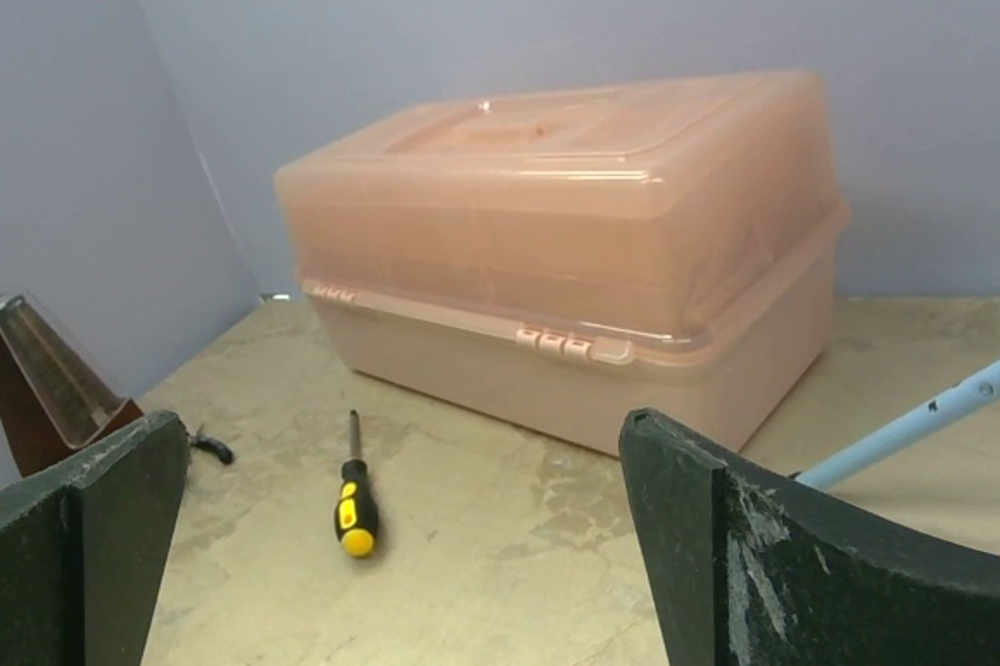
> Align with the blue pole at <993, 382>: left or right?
right
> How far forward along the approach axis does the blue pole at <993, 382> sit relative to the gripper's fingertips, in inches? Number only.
3.8
